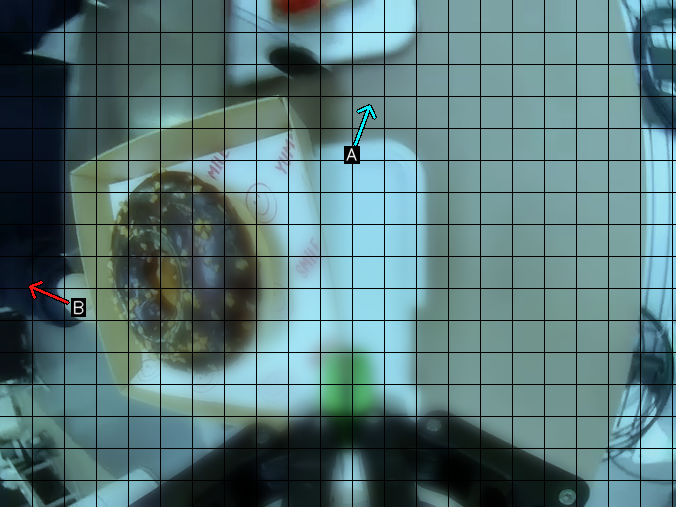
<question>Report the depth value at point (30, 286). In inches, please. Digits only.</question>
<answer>15.4</answer>
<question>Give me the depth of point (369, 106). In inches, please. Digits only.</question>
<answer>17.0</answer>
